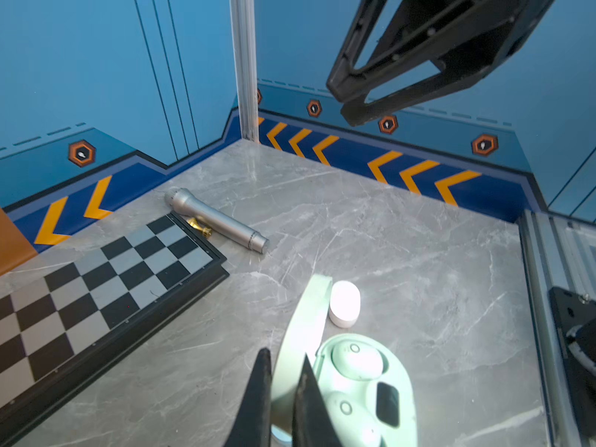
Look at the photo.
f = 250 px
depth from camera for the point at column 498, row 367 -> 32.7 centimetres
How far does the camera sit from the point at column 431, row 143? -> 58.9 centimetres
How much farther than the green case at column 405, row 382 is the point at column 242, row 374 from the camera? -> 18.6 centimetres
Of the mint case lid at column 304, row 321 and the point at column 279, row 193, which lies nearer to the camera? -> the mint case lid at column 304, row 321
